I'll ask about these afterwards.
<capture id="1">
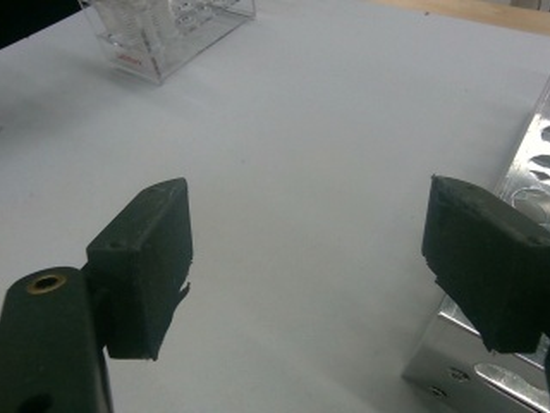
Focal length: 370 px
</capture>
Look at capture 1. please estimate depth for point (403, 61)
34.6 centimetres
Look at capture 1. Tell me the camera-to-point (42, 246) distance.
24.8 centimetres
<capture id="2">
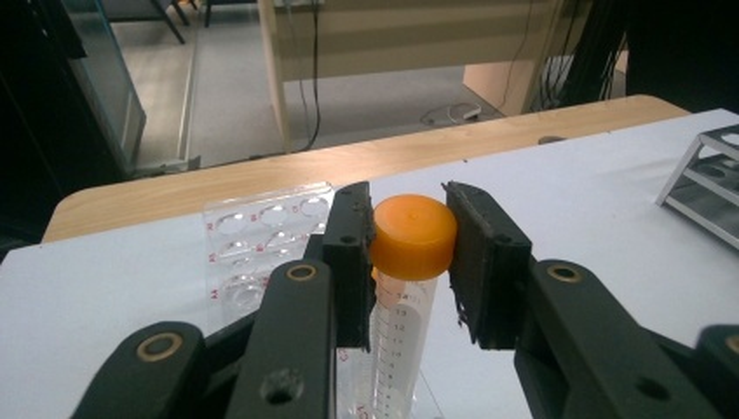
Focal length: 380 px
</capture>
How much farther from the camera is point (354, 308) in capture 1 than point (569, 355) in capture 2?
14.5 centimetres
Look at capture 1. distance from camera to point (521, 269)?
6.9 centimetres
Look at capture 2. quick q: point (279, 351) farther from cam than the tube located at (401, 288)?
No
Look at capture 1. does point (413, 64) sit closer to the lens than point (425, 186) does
No
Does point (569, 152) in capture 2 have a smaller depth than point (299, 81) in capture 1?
No
